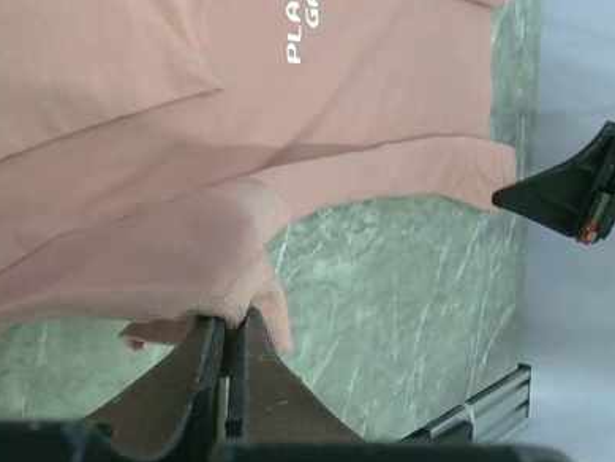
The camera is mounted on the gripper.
Q: What depth would a depth sensor at the camera report for point column 354, row 356 (metres)? Digits only.
A: 0.500
Q: Tell me the distance from the viewpoint to point column 361, row 242. In metres, please. Digits only.
A: 0.493
Q: How much farther from the viewer is point column 301, row 246 than point column 141, row 410 (metres)? Digits only.
A: 0.353
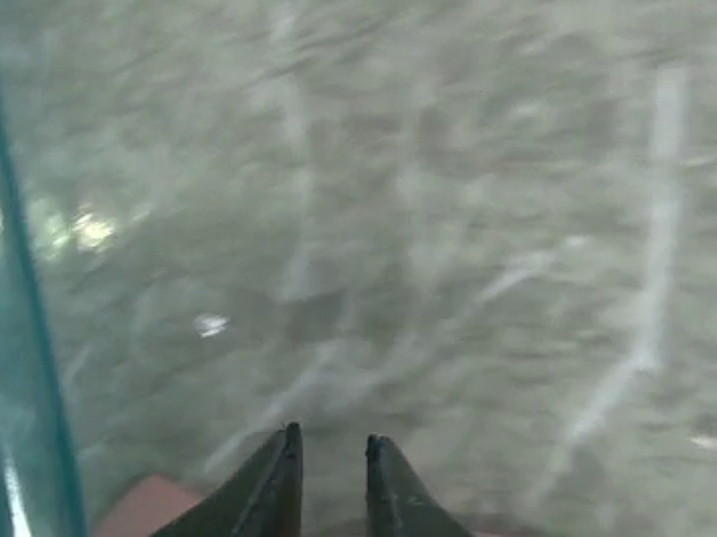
Q: What depth would a depth sensor at the camera report for point column 170, row 362 (metres)? Digits only.
A: 0.223
Q: Tell me the distance from the viewpoint to point column 152, row 465. In metres, please. Digits only.
A: 0.222
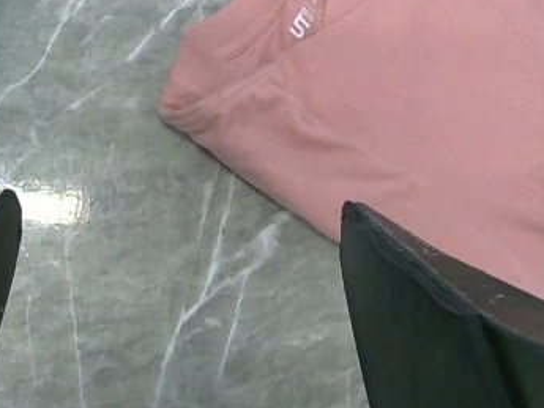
Q: What depth would a depth sensor at the camera report for point column 264, row 341 (metres)? Digits only.
A: 0.351
Q: Tell me the distance from the viewpoint to point column 283, row 263. In metres, please. Digits only.
A: 0.360
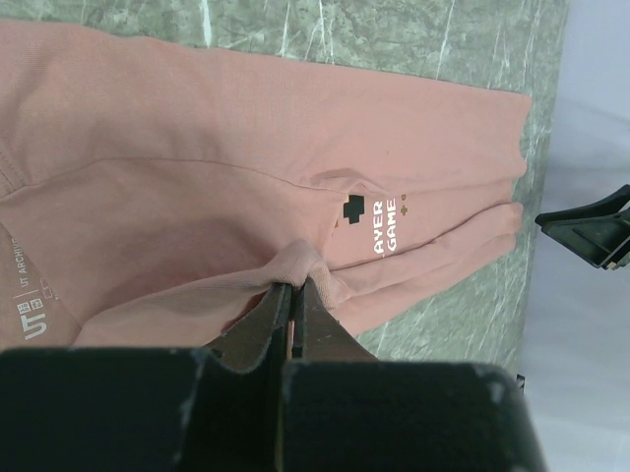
Q: What depth would a depth sensor at the camera report for point column 18, row 198 (metres)? Digits only.
A: 0.183
Q: Tell me the distance from the viewpoint to point column 253, row 154. In metres, please. Digits only.
A: 0.265
